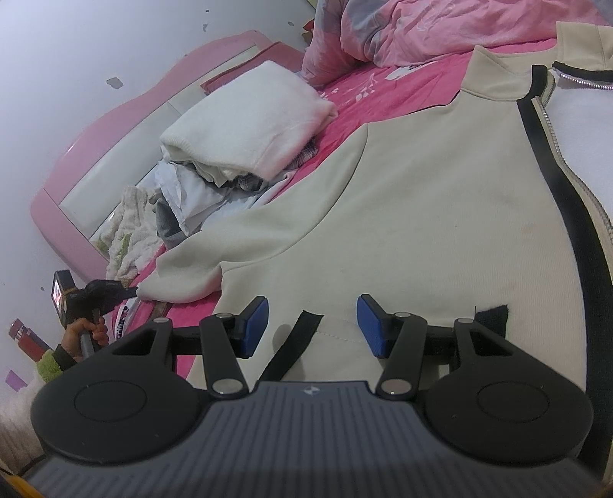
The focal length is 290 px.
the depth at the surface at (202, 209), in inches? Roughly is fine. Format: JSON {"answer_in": 18}
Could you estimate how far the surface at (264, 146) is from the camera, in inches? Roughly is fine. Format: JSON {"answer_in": 17}
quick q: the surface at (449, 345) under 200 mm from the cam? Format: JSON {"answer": true}
